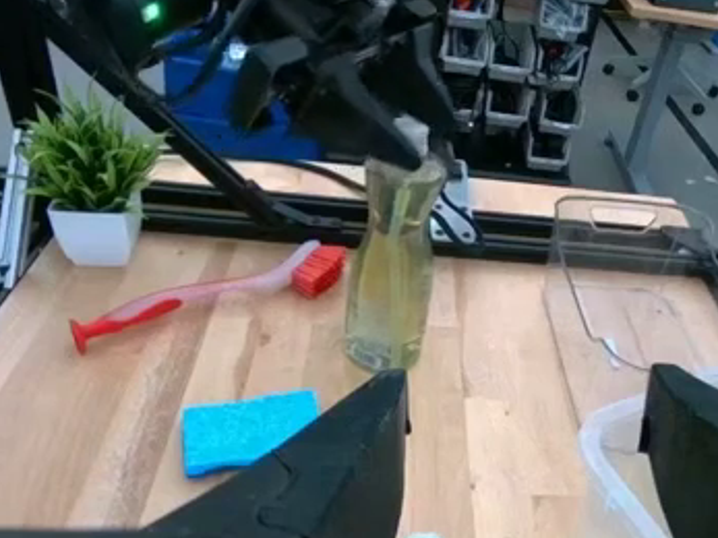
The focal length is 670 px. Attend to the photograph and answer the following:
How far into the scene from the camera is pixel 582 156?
286.0cm

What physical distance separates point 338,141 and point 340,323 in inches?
10.97

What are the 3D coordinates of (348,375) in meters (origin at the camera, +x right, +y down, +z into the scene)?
(-0.007, 0.094, 0.598)

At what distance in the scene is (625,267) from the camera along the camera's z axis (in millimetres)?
745

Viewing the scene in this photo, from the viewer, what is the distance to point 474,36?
7.304 feet

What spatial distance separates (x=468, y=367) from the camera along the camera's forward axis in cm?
61.3

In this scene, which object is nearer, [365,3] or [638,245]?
[365,3]

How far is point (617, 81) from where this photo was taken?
3614 millimetres

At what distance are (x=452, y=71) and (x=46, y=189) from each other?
6.113ft

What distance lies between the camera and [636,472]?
402mm

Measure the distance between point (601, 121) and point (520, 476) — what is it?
298.4 centimetres

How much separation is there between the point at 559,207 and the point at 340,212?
25.4cm

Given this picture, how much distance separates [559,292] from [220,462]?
390 mm

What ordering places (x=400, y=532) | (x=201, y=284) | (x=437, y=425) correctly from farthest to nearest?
1. (x=201, y=284)
2. (x=437, y=425)
3. (x=400, y=532)

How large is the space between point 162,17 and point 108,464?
319mm

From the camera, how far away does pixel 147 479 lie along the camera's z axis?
50.8 cm

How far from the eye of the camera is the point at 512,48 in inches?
89.46

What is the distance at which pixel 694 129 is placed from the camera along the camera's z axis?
125.05 inches

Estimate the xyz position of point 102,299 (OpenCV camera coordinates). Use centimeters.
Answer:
(-23.7, 2.8, 66.6)

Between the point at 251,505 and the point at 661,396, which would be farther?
the point at 661,396

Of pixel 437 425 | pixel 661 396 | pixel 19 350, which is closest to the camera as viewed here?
pixel 661 396

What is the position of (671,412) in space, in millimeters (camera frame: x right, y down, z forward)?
(43, 20, 87)

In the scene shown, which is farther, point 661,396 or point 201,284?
point 201,284
